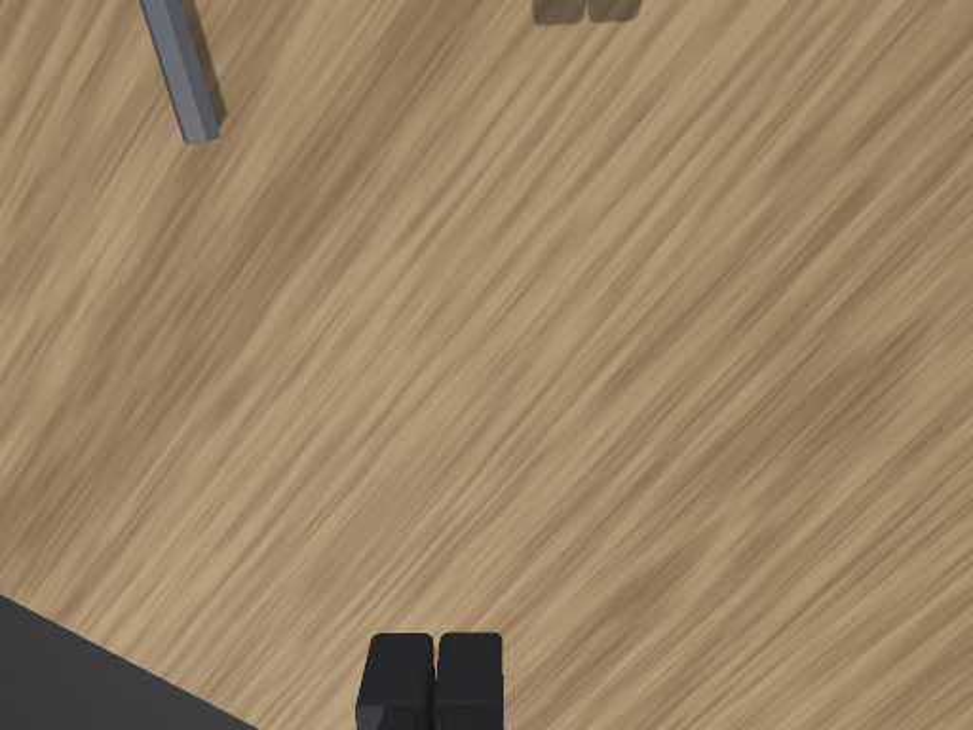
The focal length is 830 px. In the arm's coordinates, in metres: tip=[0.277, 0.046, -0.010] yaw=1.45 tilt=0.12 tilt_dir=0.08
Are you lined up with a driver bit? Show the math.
Driver bit: at (181, 69)
Going straight down, the gripper lands at: (449, 423)
Gap right in the image ≈ -0.050 m
Gap up in the image ≈ 0.086 m
Image right, in the arm's axes = (cos(yaw), sin(yaw)) = (cos(1.45), sin(1.45)) = (0.121, 0.993)
Image up, in the arm's axes = (-sin(yaw), cos(yaw)) = (-0.993, 0.121)
Move = gap right · image right + gap up · image up = -0.050 · (0.121, 0.993) + 0.086 · (-0.993, 0.121) = (-0.091, -0.039) m
Goal = tip + move = (0.277, 0.046) + (-0.091, -0.039) = (0.186, 0.007) m
Length of the move = √((-0.091)² + (-0.039)²) = 0.099 m
Lined up (within 0.02 m)? 0.099 ≥ 0.02, so no
